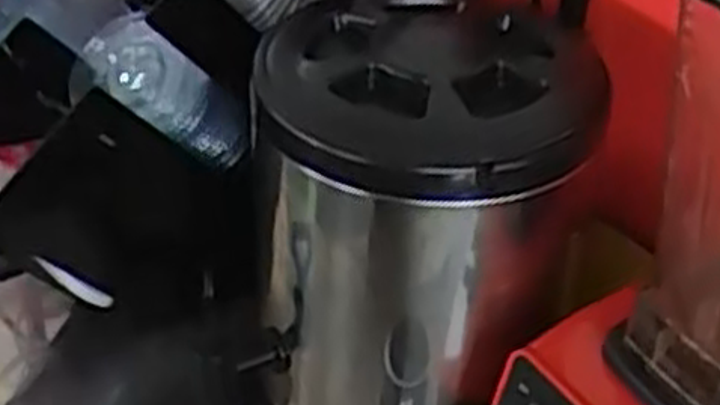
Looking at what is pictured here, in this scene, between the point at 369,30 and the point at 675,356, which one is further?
the point at 369,30

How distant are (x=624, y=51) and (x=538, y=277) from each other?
8.50 inches

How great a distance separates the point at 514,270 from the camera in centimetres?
71.7

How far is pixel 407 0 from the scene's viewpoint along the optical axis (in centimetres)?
76.5

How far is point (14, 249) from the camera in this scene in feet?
2.525

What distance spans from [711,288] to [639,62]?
0.290 metres

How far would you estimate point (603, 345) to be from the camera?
662 millimetres

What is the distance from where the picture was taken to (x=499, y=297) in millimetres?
729

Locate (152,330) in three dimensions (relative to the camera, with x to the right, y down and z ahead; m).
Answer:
(-0.156, 0.097, 0.876)

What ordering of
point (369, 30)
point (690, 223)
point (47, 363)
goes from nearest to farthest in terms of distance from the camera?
point (690, 223) → point (369, 30) → point (47, 363)

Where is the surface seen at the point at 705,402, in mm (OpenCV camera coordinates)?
(183, 106, 604)

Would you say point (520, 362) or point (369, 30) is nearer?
point (520, 362)

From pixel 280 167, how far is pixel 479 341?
0.170 m

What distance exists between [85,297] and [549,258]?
0.349 metres

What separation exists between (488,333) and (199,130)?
0.850ft

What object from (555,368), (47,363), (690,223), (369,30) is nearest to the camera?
(690,223)

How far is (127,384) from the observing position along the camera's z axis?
85.7 cm

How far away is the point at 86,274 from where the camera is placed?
84.4cm

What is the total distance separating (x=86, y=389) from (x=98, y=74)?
0.234m

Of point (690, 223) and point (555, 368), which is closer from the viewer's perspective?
point (690, 223)

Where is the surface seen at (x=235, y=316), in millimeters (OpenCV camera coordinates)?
(-92, 85, 859)

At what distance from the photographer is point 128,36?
0.823 meters

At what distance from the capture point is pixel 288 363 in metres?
0.776
